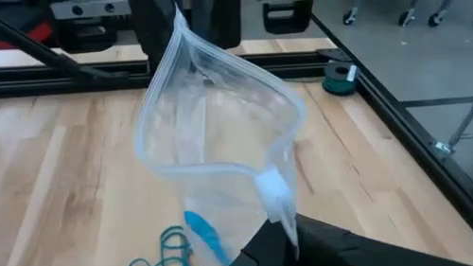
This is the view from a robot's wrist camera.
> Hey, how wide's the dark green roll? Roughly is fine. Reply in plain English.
Maybe 55 millimeters.
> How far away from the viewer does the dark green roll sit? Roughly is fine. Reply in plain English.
Its depth is about 587 millimeters.
